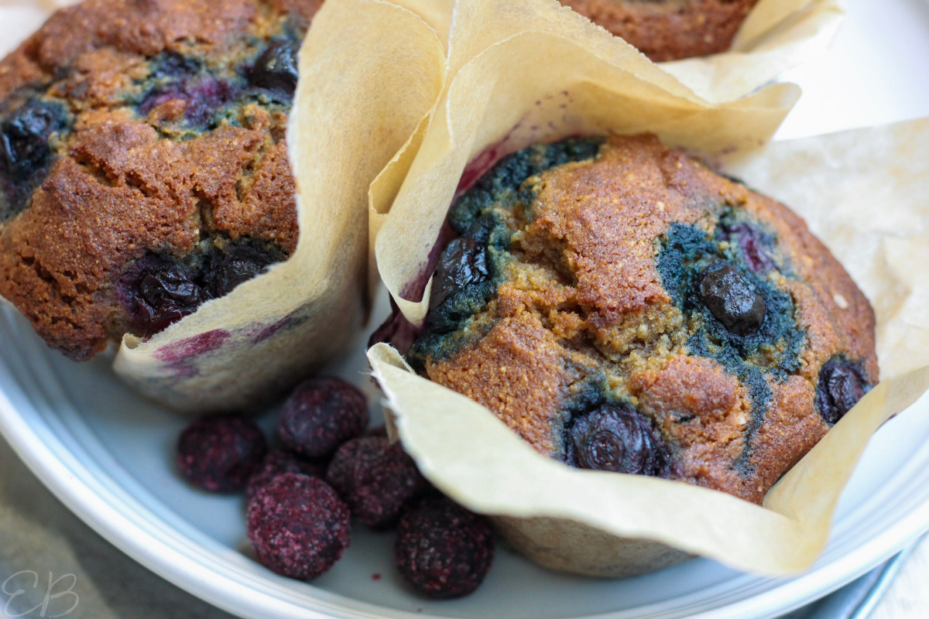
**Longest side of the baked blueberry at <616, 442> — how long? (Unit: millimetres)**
15 mm end to end.

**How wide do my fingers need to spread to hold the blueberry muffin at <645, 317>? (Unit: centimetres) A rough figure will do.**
Best guess: 7 cm.

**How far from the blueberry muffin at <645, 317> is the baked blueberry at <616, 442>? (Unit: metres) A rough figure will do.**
roughly 0.02 m

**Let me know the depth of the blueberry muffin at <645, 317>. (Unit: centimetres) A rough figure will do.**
17 cm or so.

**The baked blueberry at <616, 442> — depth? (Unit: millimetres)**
165 mm from the camera.

